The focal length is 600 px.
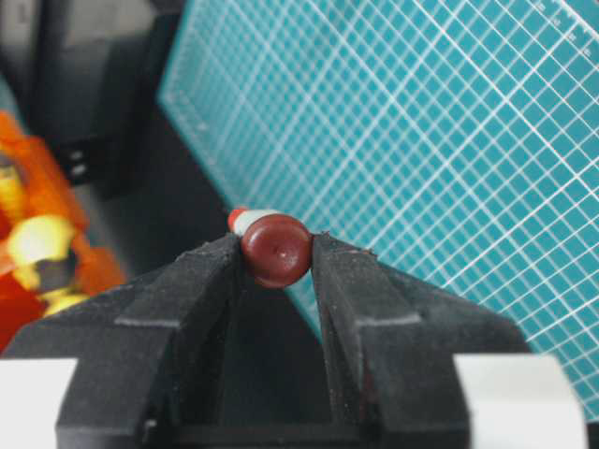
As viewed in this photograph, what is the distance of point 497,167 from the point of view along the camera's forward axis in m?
0.313

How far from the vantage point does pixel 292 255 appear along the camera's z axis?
0.148 meters

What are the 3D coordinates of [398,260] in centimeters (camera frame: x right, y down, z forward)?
(7.1, 2.6, 38.5)

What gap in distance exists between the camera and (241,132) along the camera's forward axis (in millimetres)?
476

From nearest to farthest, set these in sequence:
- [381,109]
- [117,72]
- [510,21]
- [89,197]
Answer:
[510,21]
[381,109]
[117,72]
[89,197]

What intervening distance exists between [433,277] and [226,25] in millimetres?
244

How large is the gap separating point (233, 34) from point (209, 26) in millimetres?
32

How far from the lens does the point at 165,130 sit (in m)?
0.568

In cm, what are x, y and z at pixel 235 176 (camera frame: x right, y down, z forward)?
(-4.5, -3.8, 50.1)

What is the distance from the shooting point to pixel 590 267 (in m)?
0.289

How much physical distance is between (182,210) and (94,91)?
0.190 m

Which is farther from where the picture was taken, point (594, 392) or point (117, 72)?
point (117, 72)

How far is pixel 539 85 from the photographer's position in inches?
11.18

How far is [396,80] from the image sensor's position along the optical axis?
34.6 centimetres

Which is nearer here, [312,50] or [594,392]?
[594,392]

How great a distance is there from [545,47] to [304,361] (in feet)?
1.036

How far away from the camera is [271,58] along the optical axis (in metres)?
0.423

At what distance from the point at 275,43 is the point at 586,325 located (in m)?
0.266

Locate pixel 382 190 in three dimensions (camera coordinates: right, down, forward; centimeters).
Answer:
(6.0, -1.9, 37.9)

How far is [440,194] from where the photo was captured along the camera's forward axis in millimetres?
346

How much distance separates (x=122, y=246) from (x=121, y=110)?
0.589 ft

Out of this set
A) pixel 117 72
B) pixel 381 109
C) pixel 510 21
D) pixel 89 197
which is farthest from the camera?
pixel 89 197
